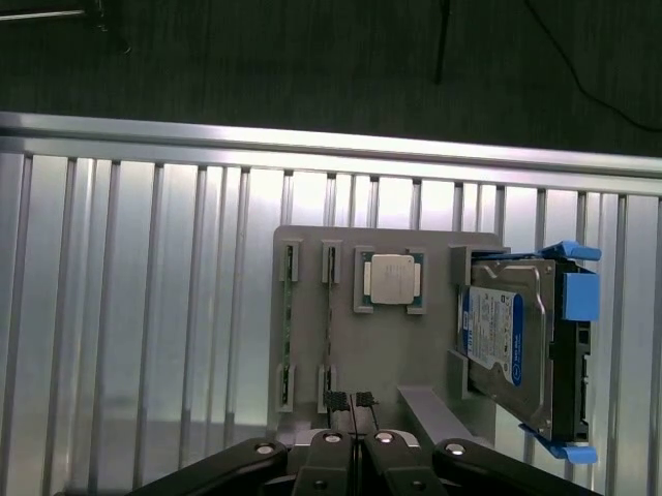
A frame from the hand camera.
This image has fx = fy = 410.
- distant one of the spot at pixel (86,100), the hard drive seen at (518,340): The spot at pixel (86,100).
